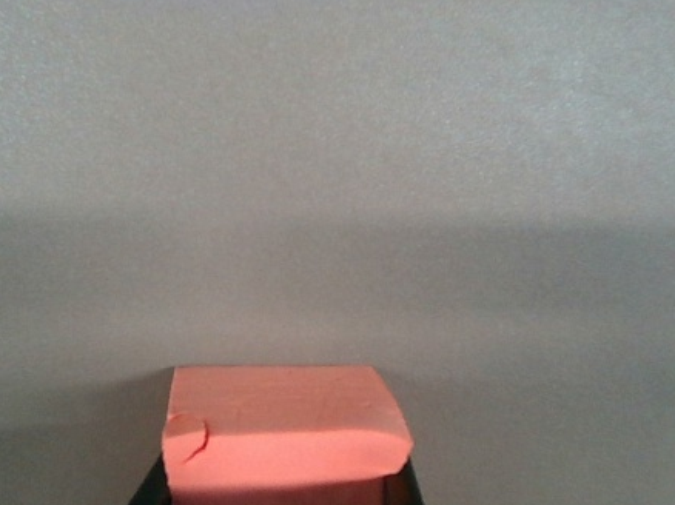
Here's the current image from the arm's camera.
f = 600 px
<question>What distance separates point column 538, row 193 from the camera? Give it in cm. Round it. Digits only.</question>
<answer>19</answer>
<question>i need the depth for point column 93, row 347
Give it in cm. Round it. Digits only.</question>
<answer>18</answer>
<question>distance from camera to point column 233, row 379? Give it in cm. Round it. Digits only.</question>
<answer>17</answer>
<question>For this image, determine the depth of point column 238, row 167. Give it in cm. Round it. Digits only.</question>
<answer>18</answer>
